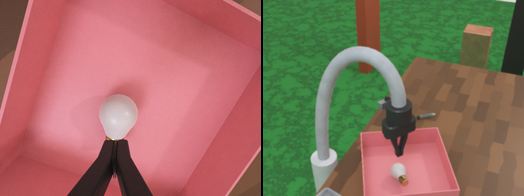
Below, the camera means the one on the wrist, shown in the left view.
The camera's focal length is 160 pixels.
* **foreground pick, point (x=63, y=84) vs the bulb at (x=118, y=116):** the bulb at (x=118, y=116)
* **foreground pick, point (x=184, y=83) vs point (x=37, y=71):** point (x=37, y=71)
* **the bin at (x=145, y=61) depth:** 225 mm
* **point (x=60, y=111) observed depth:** 238 mm
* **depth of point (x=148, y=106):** 243 mm
